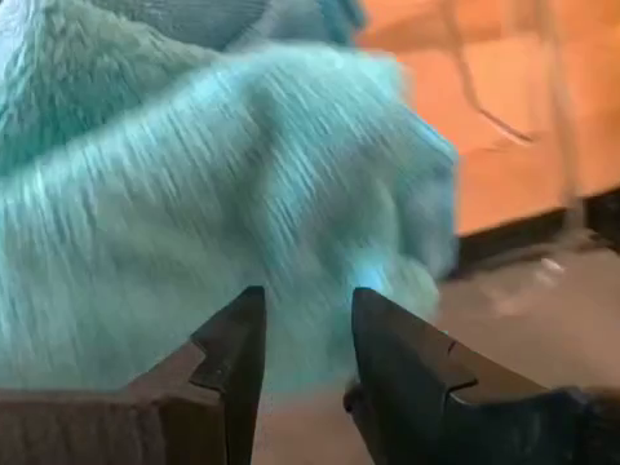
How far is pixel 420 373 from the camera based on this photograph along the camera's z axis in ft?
0.228

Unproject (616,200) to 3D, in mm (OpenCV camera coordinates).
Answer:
(190, -20, 275)

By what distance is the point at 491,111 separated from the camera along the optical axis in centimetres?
23.8

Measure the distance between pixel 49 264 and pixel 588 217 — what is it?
296 millimetres

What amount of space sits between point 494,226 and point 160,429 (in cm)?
26.3

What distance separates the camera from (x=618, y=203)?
0.901 ft

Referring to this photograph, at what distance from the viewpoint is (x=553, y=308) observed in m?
0.296

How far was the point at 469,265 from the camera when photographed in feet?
0.882

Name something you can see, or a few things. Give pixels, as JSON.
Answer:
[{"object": "teal towels", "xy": [158, 194]}]

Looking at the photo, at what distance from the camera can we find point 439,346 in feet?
0.244

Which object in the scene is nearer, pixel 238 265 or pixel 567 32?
pixel 238 265

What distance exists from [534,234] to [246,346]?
248 mm

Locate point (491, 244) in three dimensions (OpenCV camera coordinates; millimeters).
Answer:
(111, 8, 268)

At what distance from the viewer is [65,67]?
0.356 ft

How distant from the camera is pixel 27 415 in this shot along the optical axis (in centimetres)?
3.2

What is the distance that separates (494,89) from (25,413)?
25.3 cm

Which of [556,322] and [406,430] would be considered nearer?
[406,430]

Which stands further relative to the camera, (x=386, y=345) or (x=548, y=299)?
(x=548, y=299)
